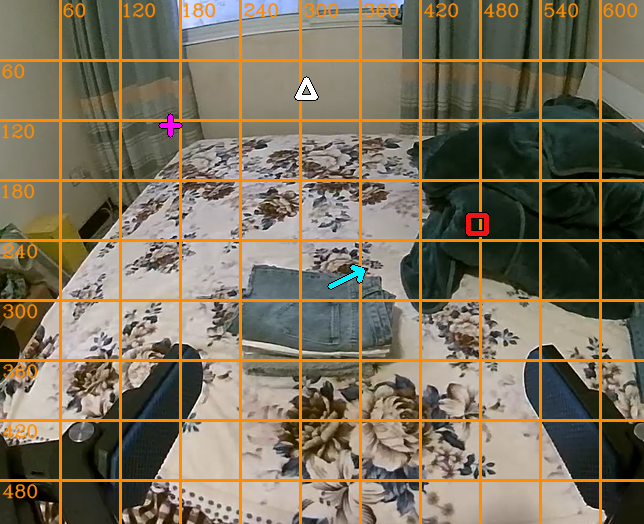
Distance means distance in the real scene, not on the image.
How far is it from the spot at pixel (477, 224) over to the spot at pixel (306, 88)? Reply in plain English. The distance is about 4.3 feet.
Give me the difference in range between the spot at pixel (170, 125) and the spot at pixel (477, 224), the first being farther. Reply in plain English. The spot at pixel (170, 125) is 3.7 feet farther back.
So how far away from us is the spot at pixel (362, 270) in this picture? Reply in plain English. The spot at pixel (362, 270) sits about 3.5 feet away.
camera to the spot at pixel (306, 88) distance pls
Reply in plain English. Maybe 6.0 feet.
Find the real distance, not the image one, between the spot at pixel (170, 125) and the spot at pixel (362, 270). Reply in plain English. Somewhere around 5.2 feet.
